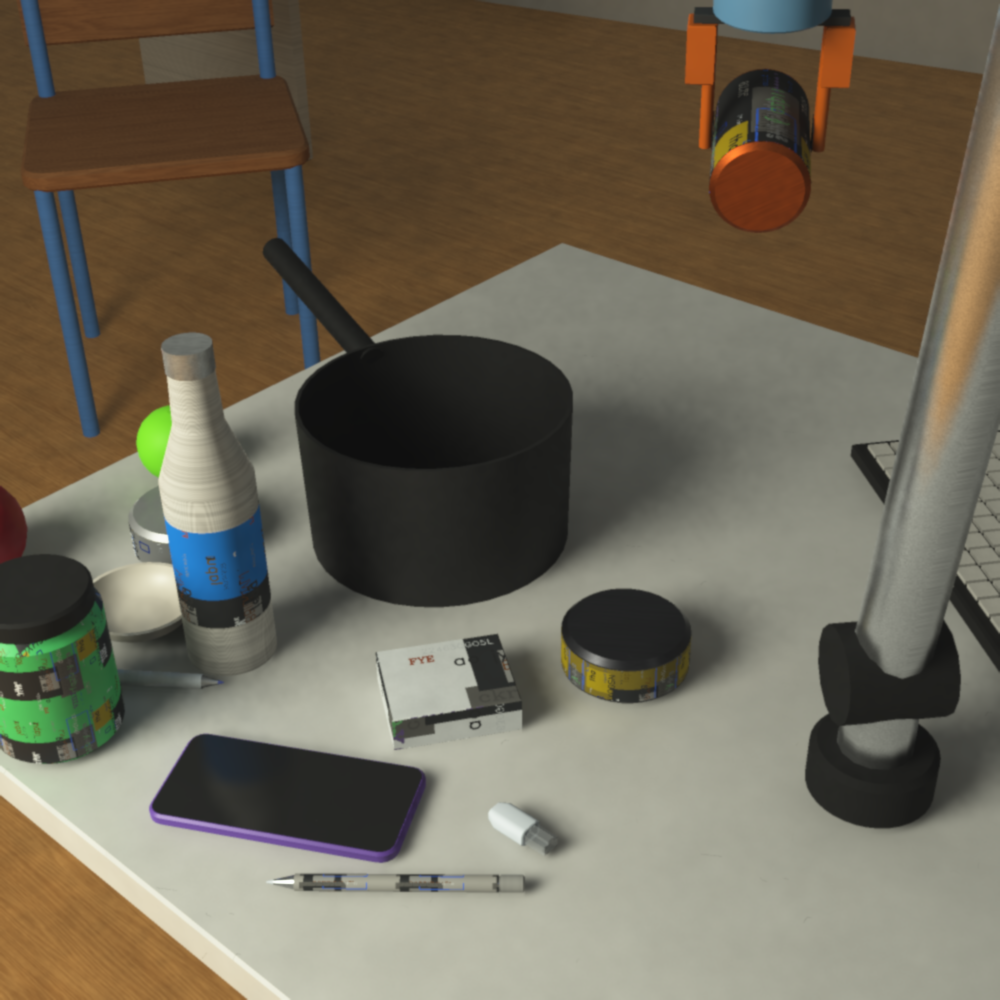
Could you estimate how far pixel (369, 400) is from the camera in millimetres? Answer in JSON. Answer: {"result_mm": 1133}
need distance the pen near (402, 882) to pixel (369, 400)
(Unit: millimetres) Answer in JSON. Answer: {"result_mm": 442}
What's the depth to the plug near (521, 828) in millimetres? Answer in JSON. Answer: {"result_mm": 829}
What's the distance to the can near (625, 645) from the camera position in millimetres? Answer in JSON. Answer: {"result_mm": 930}
So how far away from us is the pen near (402, 882) in this picture in millimetres? Answer in JSON. Answer: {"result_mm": 802}
Compared with the jar near (54, 662), is pixel (338, 154) farther from the camera? Answer in JSON. Answer: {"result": true}
How far does pixel (512, 347) lie from the point of view of this shot in millimetres? Answer in JSON. Answer: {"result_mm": 1108}
Is the gap between the camera and pixel (546, 571) smaller than 2000 mm? Answer in JSON. Answer: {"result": true}
